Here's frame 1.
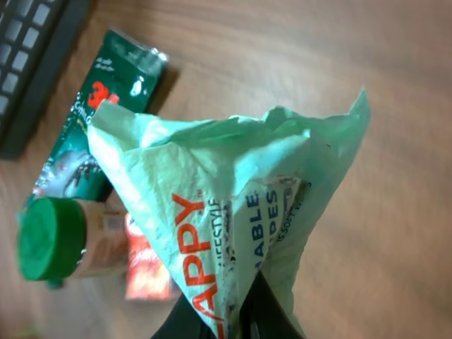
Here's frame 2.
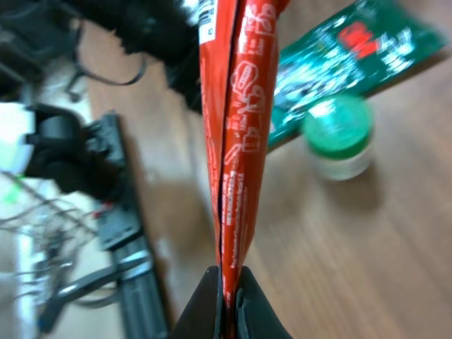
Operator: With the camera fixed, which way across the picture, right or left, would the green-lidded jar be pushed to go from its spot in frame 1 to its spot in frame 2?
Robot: right
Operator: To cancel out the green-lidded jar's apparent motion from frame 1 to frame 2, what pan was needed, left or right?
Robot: right
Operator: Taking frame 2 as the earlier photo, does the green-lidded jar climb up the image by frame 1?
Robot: no
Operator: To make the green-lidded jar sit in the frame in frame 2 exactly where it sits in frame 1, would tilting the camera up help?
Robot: yes
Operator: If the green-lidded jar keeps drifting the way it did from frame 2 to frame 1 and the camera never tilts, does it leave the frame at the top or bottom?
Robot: bottom
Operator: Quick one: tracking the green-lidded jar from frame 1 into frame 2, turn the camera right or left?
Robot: right
